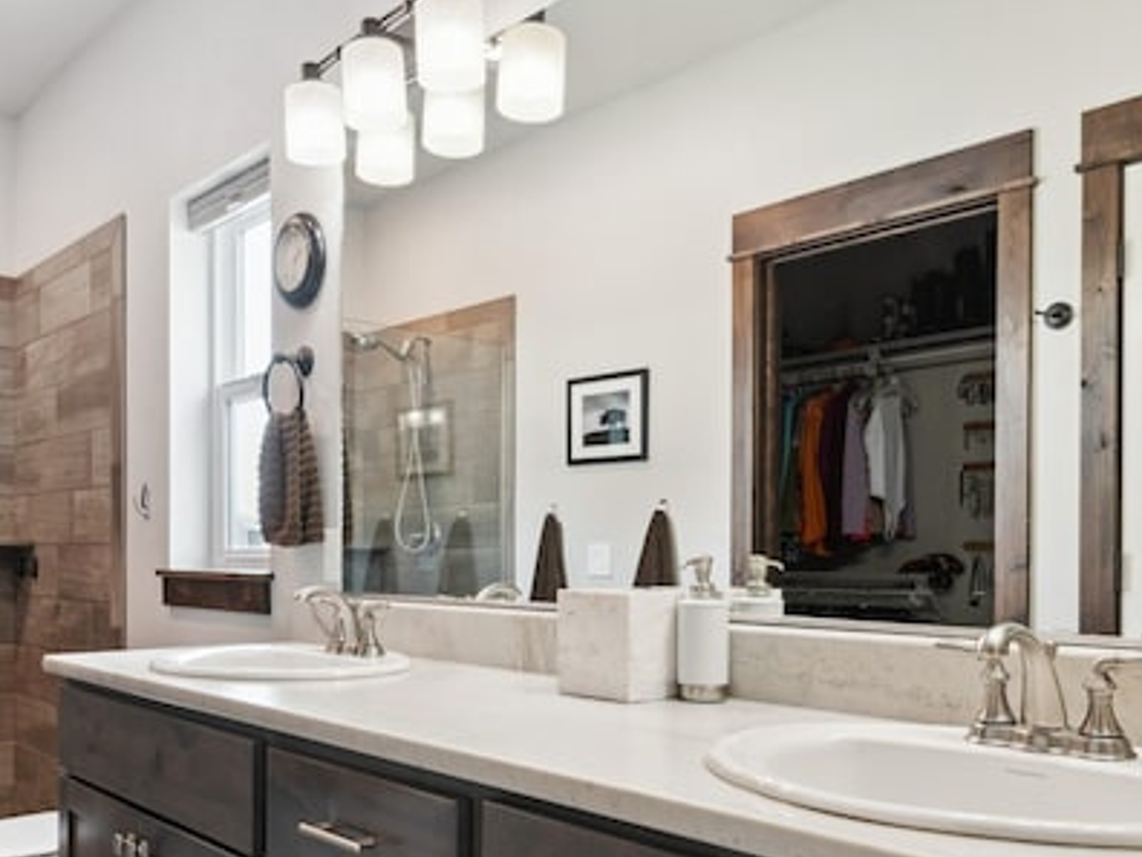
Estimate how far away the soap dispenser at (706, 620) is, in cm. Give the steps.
Edge pixels: (703, 555), (703, 702)
Real size ≈ 20.1 cm
Apparent size = 702 - 555 = 147 px
Focal length ≈ 1060 px
Depth = focal length · real size / apparent size = 1060 · 20.1 / 147 = 144.9 cm
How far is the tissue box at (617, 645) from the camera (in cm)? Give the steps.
Edge pixels: (554, 646), (675, 646)
Real size ≈ 16.7 cm
Apparent size = 675 - 554 = 121 px
Depth = focal length · real size / apparent size = 1060 · 16.7 / 121 = 146.3 cm
